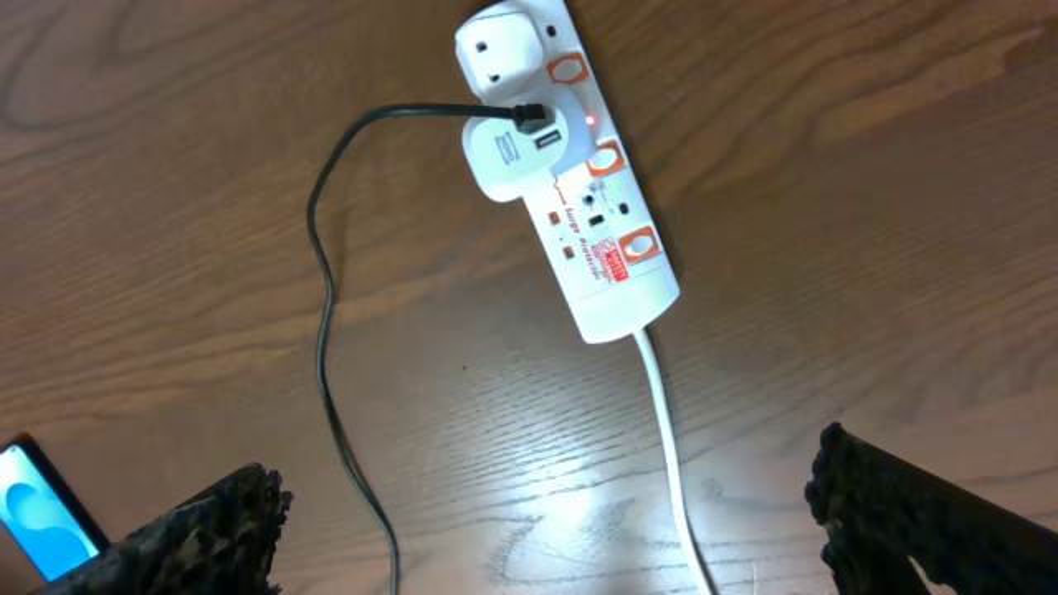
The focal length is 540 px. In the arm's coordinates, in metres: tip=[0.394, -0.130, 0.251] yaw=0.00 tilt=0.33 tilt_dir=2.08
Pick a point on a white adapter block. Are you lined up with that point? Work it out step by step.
White adapter block: at (556, 166)
Where the gripper would land: (591, 299)
Gap right in the image ≈ -0.018 m
Gap up in the image ≈ 0.076 m
Image right, in the arm's axes = (cos(yaw), sin(yaw)) = (cos(0.00), sin(0.00)) = (1.000, 0.000)
Image up, in the arm's axes = (-sin(yaw), cos(yaw)) = (0.000, 1.000)
Move = gap right × image right + gap up × image up = -0.018 × (1.000, 0.000) + 0.076 × (0.000, 1.000) = (-0.018, 0.076) m
Target = tip + move = (0.394, -0.130) + (-0.018, 0.076) = (0.376, -0.054) m
Length of the move = √((-0.018)² + 0.076²) = 0.078 m
Lined up (within 0.02 m)? 0.078 ≥ 0.02, so no
